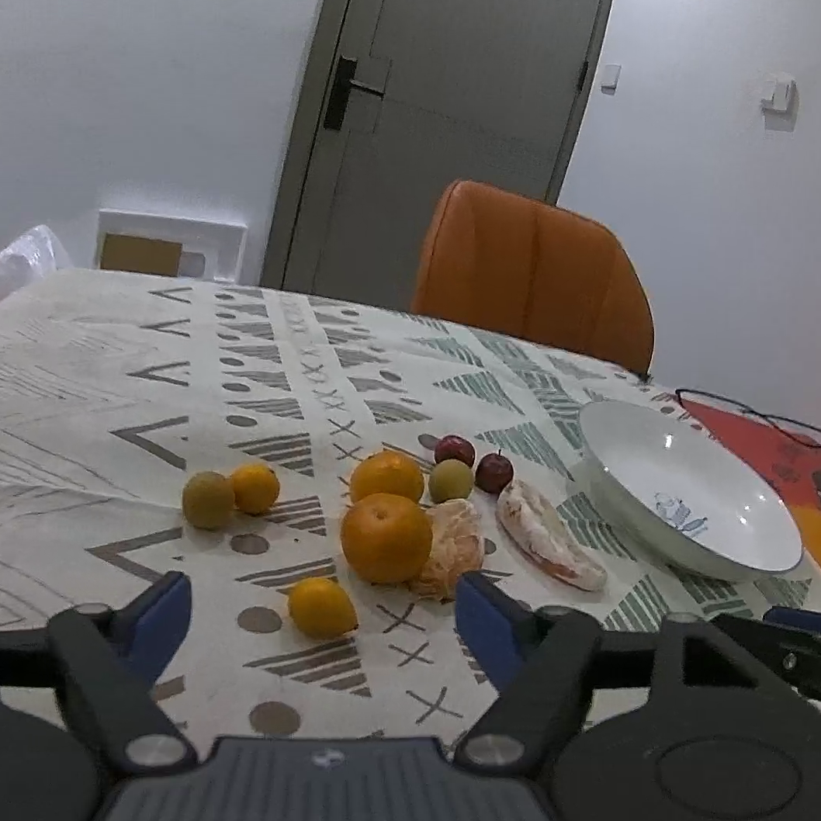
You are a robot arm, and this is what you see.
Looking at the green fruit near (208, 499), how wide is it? 2.5 centimetres
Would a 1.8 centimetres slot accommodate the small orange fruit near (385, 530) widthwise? no
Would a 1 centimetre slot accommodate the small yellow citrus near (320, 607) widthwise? no
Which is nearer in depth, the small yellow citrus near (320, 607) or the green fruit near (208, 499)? the small yellow citrus
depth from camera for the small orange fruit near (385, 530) 24.9 centimetres
